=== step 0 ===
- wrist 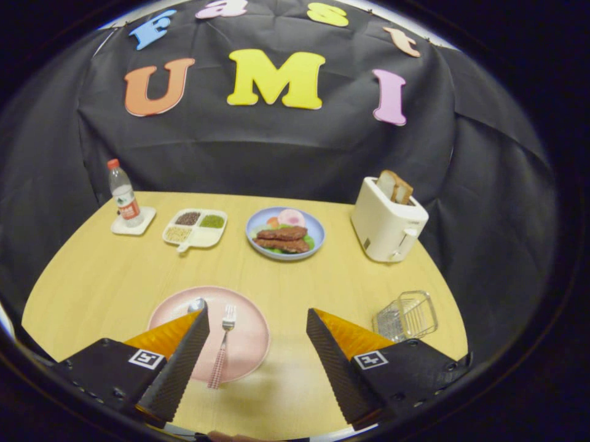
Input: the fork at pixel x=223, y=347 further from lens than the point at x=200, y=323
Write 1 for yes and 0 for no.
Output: 1
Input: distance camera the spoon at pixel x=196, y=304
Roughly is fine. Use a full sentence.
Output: As far as I can tell, the spoon at pixel x=196, y=304 is 0.28 m from the camera.
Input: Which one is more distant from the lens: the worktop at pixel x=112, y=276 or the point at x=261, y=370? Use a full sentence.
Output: Of the pair the worktop at pixel x=112, y=276 and the point at x=261, y=370, the one farther out is the worktop at pixel x=112, y=276.
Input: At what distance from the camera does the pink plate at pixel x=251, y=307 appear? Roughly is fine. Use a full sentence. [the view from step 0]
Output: The distance from the camera to the pink plate at pixel x=251, y=307 is 0.30 m.
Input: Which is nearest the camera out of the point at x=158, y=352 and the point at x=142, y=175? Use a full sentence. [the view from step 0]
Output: Between the point at x=158, y=352 and the point at x=142, y=175, the one more in the foreground is the point at x=158, y=352.
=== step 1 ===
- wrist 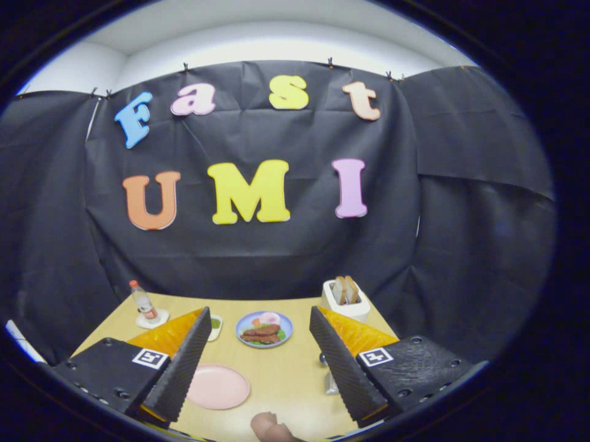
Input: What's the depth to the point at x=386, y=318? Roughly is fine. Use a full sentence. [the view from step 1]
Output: The point at x=386, y=318 lies at roughly 1.01 m from the camera.
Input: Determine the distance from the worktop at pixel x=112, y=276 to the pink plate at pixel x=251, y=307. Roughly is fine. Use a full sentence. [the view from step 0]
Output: The straight-line distance between the worktop at pixel x=112, y=276 and the pink plate at pixel x=251, y=307 is 0.32 m.
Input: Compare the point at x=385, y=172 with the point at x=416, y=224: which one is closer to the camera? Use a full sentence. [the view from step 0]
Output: Depth-wise, of the point at x=385, y=172 and the point at x=416, y=224, the nearer is the point at x=416, y=224.
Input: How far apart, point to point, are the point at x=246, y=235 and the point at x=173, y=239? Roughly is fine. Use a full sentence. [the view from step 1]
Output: Measured point to point, the point at x=246, y=235 and the point at x=173, y=239 are 0.35 m apart.
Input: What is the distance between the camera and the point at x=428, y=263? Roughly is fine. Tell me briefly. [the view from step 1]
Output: The point at x=428, y=263 is at a depth of 0.85 m.
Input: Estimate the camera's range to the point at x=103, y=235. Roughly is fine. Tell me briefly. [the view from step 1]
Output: The point at x=103, y=235 is at a depth of 0.67 m.
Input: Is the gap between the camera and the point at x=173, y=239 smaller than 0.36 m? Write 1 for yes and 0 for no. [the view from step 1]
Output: 0
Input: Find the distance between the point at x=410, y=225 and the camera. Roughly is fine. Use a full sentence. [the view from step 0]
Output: Along the camera's viewing axis, the point at x=410, y=225 is 0.40 m out.
